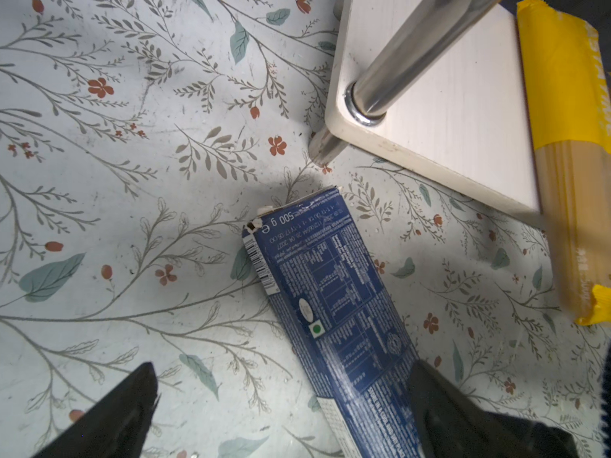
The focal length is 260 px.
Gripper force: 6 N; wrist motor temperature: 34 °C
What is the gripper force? The gripper force is 6 N.
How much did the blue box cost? Can't tell from the photo
Straight-line distance, point 39,97 to point 492,319? (Unit: cm) 40.5
Estimate the distance from the camera to the shelf located at 451,112. (Unit: cm) 20.5
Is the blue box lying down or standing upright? The blue box is lying down on the floral surface.
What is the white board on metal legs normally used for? Holding things up off the surface
Measure the shelf located at 451,112 to the dark-blue pasta box located at 331,297, straight line. (Unit: cm) 16.0
